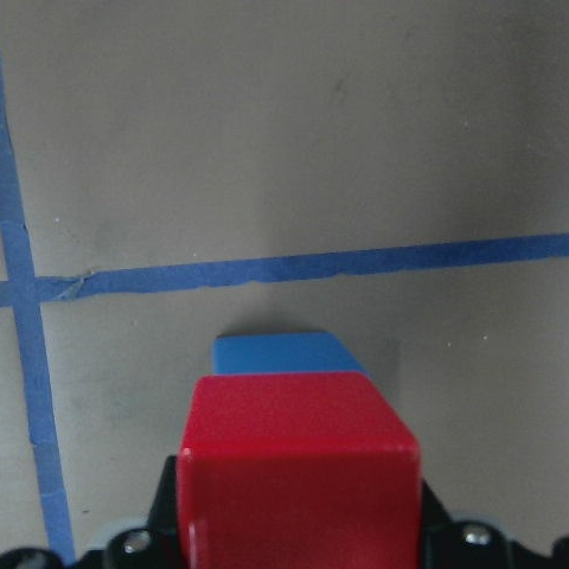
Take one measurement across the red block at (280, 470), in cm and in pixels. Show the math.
Actual size ≈ 5.2 cm
Opposite edges: (178, 470), (420, 470)
Size in the image = 420 - 178 = 242 px
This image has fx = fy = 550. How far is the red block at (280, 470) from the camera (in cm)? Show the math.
Depth = focal length × actual size / size in the image = 550 × 5.2 / 242 = 11.8 cm
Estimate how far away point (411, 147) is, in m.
0.207
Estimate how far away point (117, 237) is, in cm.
20.5
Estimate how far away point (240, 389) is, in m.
0.149
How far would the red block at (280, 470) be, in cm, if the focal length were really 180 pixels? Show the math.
Depth = focal length × actual size / size in the image = 180 × 5.2 / 242 = 3.9 cm
